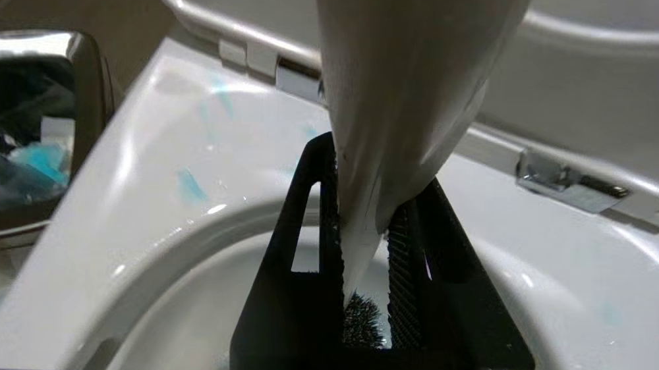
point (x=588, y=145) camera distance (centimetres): 24.0
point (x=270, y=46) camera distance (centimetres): 25.2
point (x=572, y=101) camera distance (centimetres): 22.0
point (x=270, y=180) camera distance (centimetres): 26.0
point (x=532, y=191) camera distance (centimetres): 28.0
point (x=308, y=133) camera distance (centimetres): 27.6
